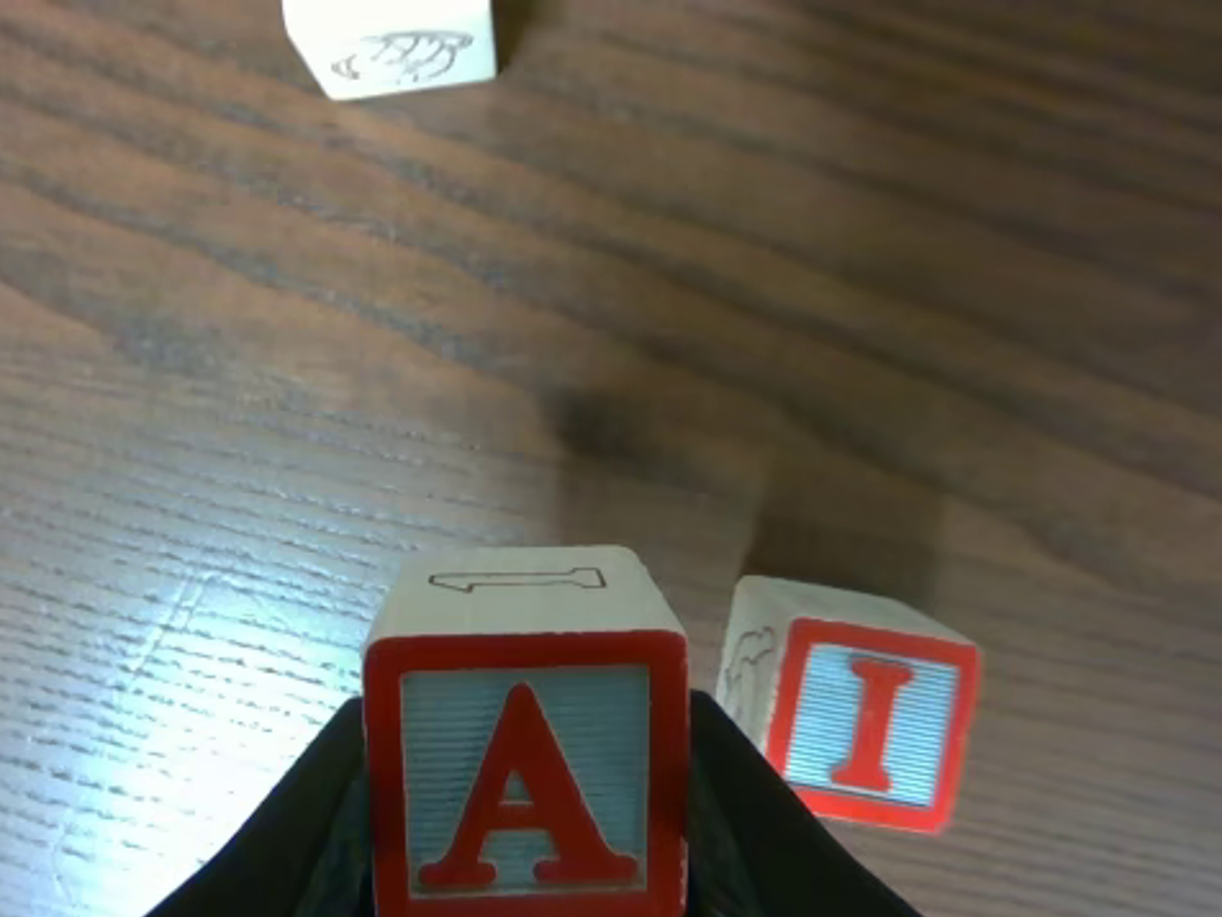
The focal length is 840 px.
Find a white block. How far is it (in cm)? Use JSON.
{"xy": [406, 47], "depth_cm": 13.0}
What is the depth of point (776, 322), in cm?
15.1
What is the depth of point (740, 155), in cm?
14.9
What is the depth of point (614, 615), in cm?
7.8
